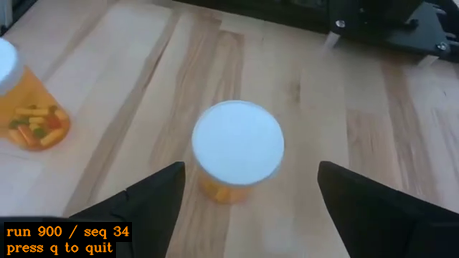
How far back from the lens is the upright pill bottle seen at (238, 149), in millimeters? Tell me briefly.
It's 109 millimetres away.
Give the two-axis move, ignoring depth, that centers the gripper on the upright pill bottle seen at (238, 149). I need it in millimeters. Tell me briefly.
7 millimetres left and 9 millimetres up.
